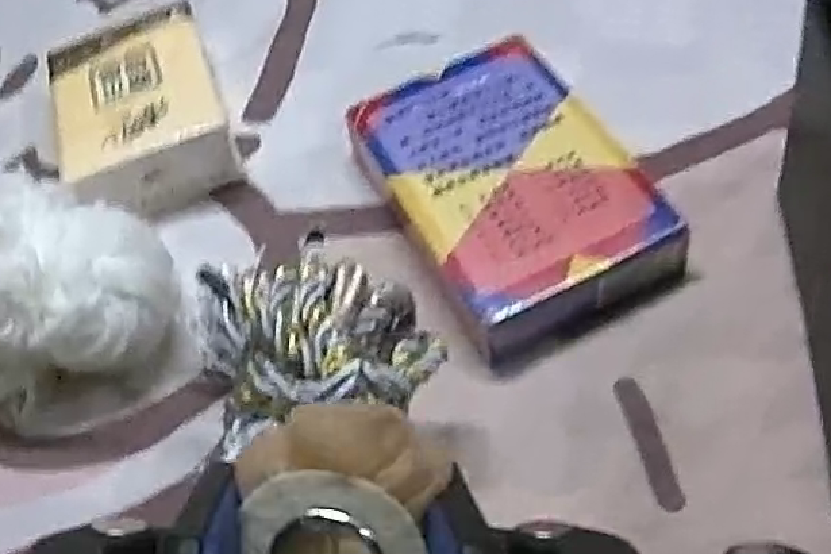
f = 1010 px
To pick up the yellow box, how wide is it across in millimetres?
roughly 53 mm

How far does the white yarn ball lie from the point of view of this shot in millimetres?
roughly 248 mm

